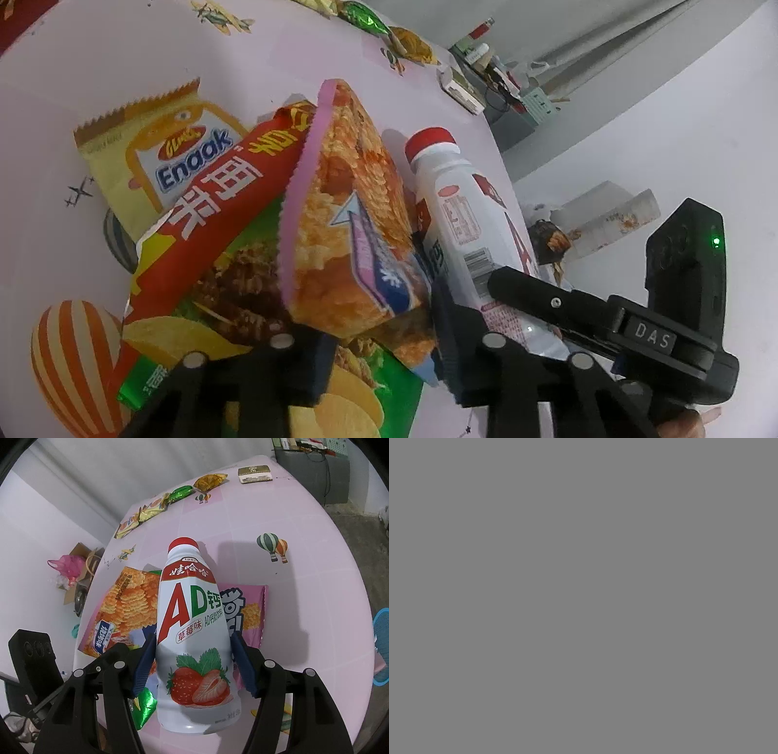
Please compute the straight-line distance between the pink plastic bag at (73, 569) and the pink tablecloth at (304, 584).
About 1.323 m apart.

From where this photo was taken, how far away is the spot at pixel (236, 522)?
0.204 m from the camera.

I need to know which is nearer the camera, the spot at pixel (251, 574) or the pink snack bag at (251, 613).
The pink snack bag at (251, 613), I think.

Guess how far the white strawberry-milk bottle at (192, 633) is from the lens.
About 0.094 m.

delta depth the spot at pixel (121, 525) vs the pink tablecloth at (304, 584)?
Approximately 0.268 m.

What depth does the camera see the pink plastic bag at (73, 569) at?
Somewhere near 0.888 m.

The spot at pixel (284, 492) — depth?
It's roughly 0.185 m from the lens.

